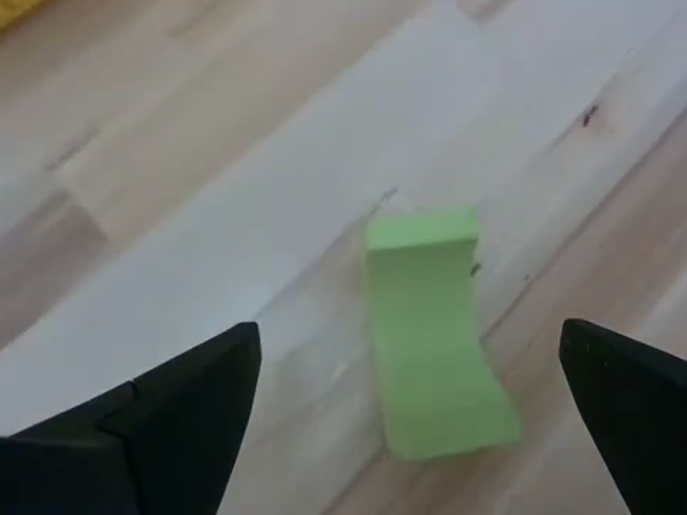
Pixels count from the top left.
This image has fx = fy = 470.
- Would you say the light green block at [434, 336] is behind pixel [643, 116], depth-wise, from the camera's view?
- no
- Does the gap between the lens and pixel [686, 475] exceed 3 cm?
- yes
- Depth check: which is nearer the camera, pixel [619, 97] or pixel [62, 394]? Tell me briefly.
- Pixel [62, 394], by the look of it.
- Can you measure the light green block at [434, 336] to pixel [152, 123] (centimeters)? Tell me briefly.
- Approximately 11.7 cm.
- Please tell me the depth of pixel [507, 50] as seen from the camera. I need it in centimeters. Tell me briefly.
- 17.0 cm, roughly.
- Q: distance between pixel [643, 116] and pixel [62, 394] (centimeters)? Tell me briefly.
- Roughly 21.3 cm in a straight line.
